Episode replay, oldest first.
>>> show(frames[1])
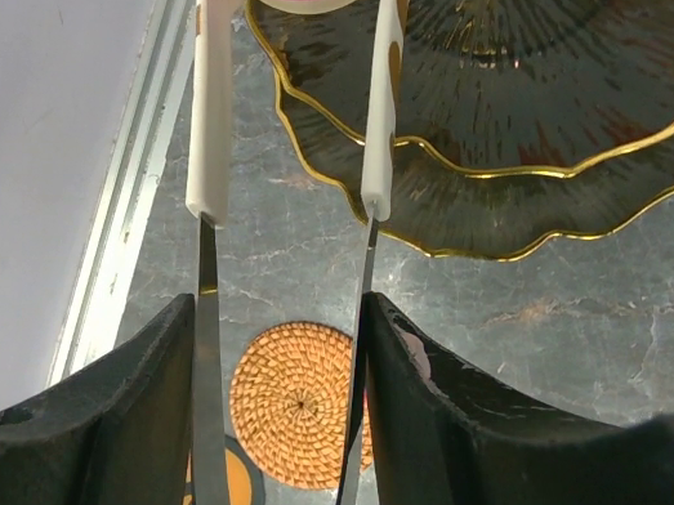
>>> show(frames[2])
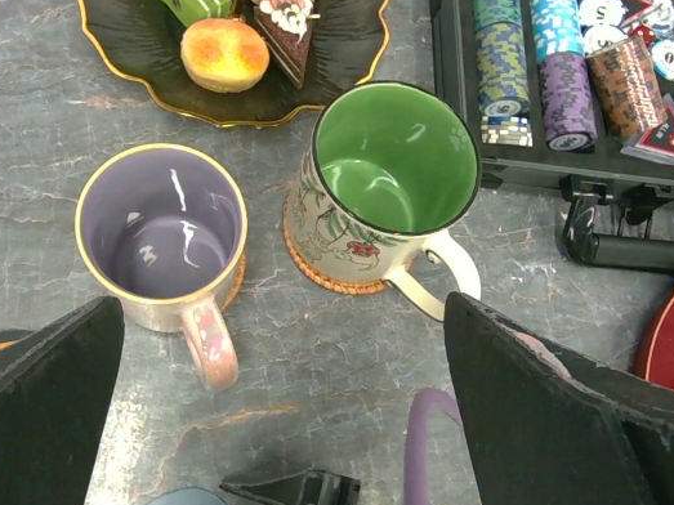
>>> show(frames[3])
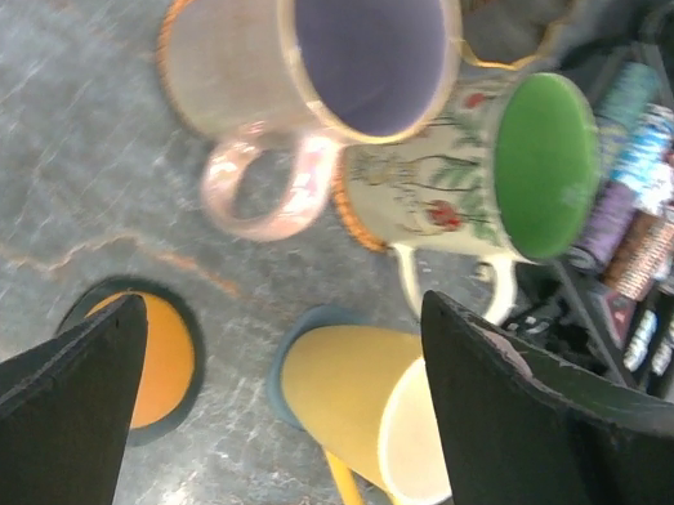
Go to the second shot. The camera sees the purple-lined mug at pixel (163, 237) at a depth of 0.377 m.
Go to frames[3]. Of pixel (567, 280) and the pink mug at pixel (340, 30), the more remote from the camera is pixel (567, 280).
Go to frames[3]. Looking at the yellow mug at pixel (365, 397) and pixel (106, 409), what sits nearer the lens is pixel (106, 409).
